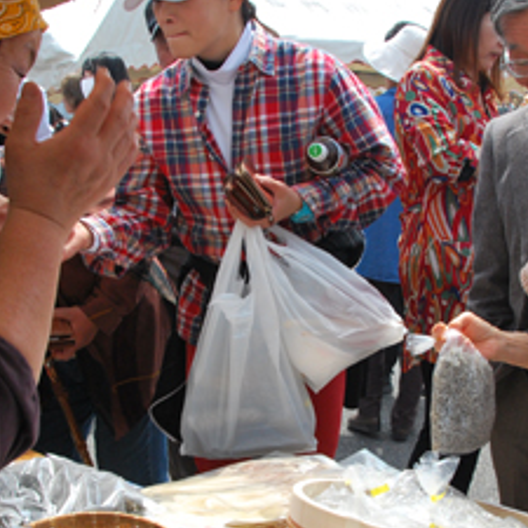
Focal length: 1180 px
Based on the photo, the length of the white plastic bag at pixel 245,367 is estimated at 0.46 m.
The camera sees the white plastic bag at pixel 245,367 at a depth of 2.33 m.
